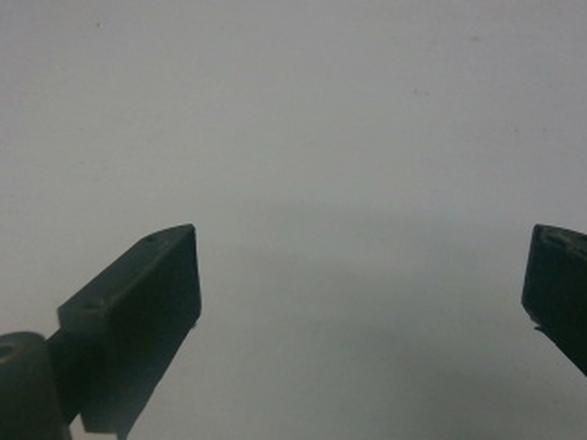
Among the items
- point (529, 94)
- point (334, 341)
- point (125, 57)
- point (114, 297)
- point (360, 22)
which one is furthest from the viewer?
point (125, 57)

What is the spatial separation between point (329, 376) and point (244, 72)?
6.92 inches

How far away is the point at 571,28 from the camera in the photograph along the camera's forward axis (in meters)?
0.200

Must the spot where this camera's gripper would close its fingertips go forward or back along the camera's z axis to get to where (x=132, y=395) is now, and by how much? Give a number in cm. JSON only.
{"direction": "back", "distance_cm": 4.0}

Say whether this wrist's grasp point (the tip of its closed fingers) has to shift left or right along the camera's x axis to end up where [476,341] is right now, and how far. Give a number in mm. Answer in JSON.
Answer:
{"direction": "right", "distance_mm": 45}

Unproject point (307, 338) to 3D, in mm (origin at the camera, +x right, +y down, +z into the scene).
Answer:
(5, 43, 146)

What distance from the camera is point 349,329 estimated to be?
0.145 metres

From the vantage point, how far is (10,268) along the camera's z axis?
0.636 ft

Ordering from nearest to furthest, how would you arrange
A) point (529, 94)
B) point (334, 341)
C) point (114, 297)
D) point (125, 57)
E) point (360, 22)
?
point (114, 297) < point (334, 341) < point (529, 94) < point (360, 22) < point (125, 57)

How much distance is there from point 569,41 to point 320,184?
6.00 inches

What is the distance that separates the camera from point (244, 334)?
15.3cm

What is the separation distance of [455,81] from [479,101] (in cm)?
1.8

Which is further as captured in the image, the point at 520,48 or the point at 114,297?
the point at 520,48

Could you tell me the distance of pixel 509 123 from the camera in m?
0.176

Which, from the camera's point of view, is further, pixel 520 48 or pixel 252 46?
pixel 252 46

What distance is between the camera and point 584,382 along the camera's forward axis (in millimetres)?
119

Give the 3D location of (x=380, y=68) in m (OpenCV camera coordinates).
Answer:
(0.048, -0.082, 0.213)

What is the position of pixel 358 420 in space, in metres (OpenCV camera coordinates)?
(0.021, 0.066, 0.129)

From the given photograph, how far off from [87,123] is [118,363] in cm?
21.2

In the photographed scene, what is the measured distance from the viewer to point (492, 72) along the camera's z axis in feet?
0.641

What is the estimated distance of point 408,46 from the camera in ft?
0.716

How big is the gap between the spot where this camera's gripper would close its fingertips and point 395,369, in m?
0.053

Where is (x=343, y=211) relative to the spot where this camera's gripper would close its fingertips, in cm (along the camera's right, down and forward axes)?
(0.4, -1.0, 6.0)

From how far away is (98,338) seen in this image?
6.3 cm

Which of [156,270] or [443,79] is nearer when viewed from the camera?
[156,270]

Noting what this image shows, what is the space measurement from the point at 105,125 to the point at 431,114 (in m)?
0.180
